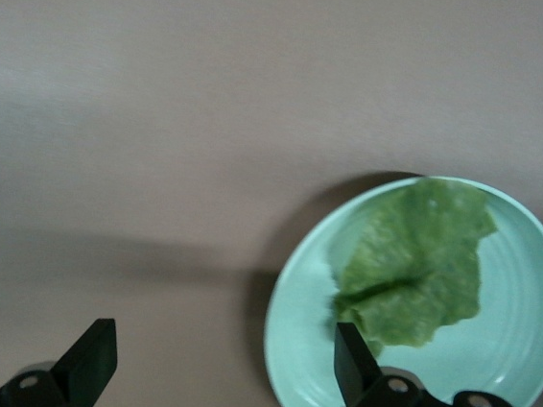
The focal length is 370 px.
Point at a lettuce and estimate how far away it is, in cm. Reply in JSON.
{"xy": [415, 263], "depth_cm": 22.7}
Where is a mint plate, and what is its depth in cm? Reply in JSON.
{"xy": [507, 339], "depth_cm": 25.3}
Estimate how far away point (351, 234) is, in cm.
23.0
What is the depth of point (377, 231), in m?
0.225
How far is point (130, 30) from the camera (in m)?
0.214
